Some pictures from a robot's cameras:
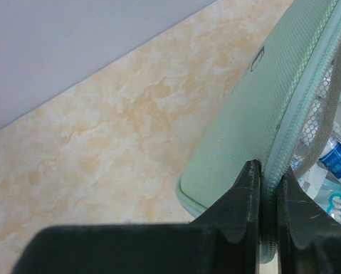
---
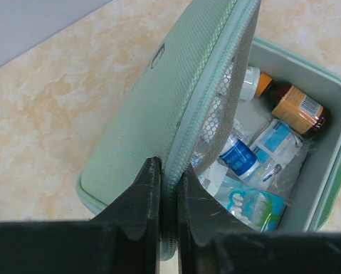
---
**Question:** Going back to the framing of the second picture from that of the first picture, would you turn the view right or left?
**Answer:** right

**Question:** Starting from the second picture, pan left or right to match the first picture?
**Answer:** left

